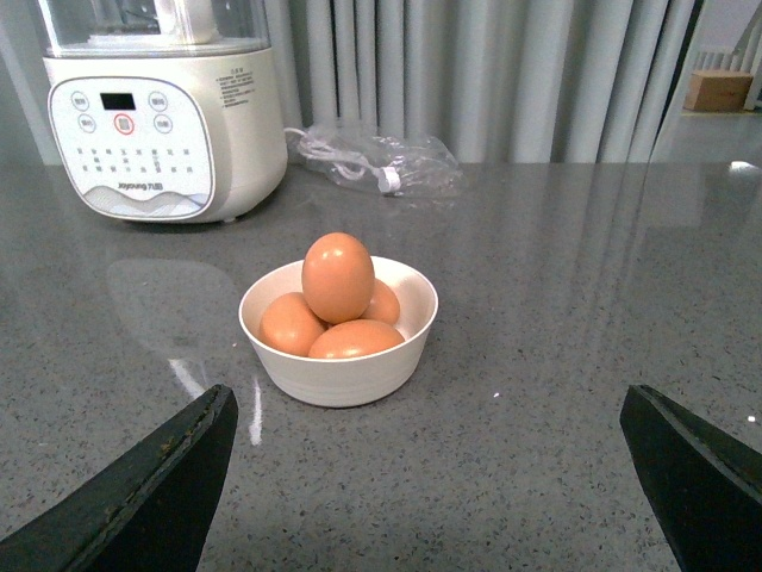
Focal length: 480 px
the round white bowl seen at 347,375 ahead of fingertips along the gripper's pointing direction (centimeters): 11.6
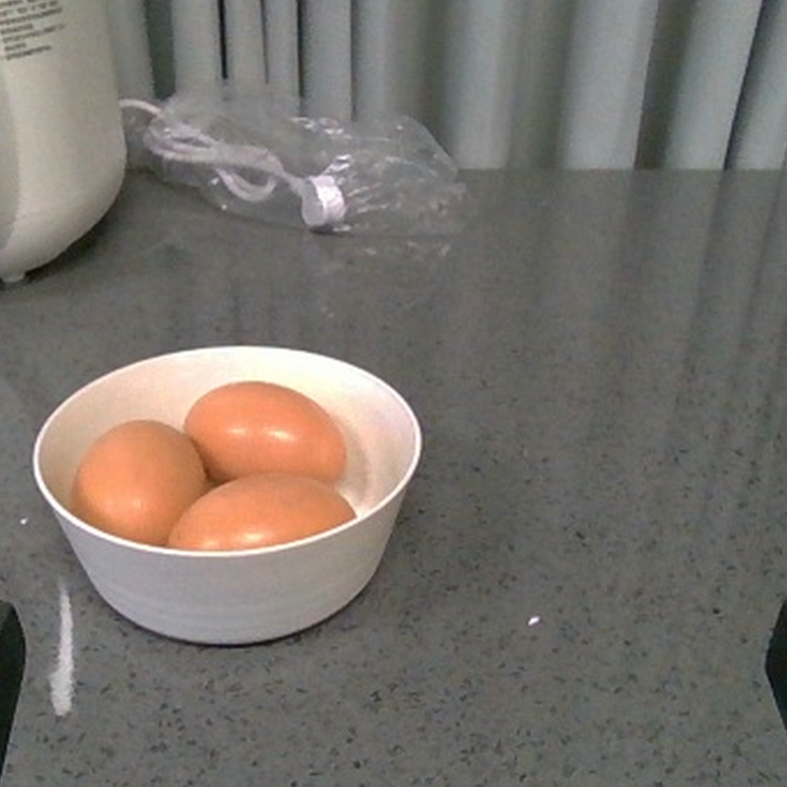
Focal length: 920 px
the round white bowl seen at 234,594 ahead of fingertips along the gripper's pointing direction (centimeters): 11.6
